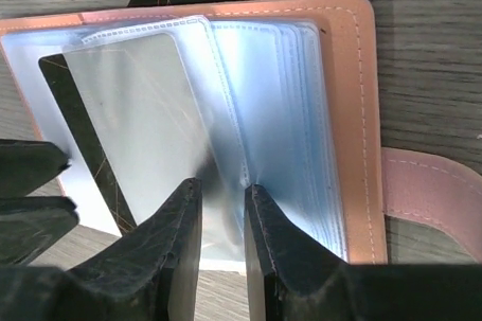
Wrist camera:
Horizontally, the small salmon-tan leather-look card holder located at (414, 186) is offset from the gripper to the right.
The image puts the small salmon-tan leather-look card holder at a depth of 12.0 cm.
